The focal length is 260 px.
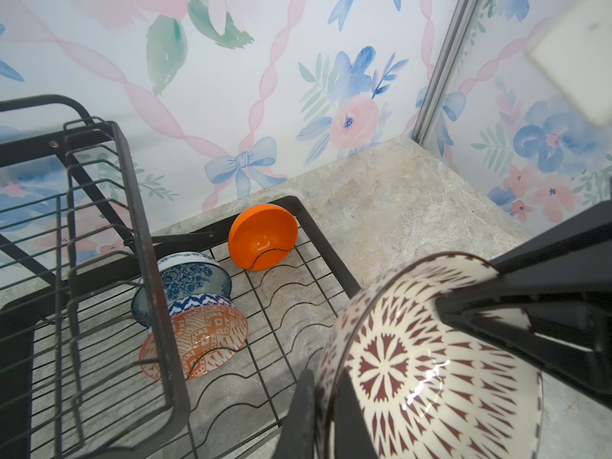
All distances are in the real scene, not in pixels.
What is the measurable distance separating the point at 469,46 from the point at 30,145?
74.2 cm

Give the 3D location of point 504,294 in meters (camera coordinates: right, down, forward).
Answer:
(0.084, 0.026, 0.102)

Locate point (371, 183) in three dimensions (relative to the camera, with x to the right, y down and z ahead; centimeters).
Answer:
(15.3, -9.7, 58.5)

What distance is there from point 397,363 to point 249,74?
430 millimetres

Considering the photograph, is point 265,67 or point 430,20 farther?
point 430,20

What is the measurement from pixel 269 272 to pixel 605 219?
0.396 metres

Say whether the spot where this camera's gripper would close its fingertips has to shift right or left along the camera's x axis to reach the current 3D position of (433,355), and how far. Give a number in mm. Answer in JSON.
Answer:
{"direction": "right", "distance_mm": 67}

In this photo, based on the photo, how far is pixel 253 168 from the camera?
0.532 m

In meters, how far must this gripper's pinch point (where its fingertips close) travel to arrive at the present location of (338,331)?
0.019

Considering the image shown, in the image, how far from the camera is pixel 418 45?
1.777 feet

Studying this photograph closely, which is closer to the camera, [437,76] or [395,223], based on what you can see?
[395,223]

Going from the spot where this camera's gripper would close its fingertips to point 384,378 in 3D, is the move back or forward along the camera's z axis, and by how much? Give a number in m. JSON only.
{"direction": "forward", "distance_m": 0.041}

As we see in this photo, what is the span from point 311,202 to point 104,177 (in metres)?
0.344

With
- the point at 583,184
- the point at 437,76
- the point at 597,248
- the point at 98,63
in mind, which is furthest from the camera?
the point at 437,76

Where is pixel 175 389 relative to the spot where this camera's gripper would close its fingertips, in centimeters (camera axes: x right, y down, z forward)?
(-6.9, 2.0, 3.6)

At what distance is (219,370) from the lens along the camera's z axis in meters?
0.356

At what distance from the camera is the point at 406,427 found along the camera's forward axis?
0.429 feet

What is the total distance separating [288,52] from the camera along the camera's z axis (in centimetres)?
42.5

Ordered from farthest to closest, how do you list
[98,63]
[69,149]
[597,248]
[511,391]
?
[98,63]
[69,149]
[511,391]
[597,248]

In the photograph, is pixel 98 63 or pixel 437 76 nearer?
pixel 98 63

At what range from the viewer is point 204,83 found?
0.396m

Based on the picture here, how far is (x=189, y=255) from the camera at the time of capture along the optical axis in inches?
13.08

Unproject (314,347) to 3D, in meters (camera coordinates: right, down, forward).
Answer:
(0.014, 0.161, 0.370)

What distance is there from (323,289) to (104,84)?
0.392m

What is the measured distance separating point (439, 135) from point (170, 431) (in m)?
0.784

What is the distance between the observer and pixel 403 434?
0.423ft

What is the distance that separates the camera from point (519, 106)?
0.502 metres
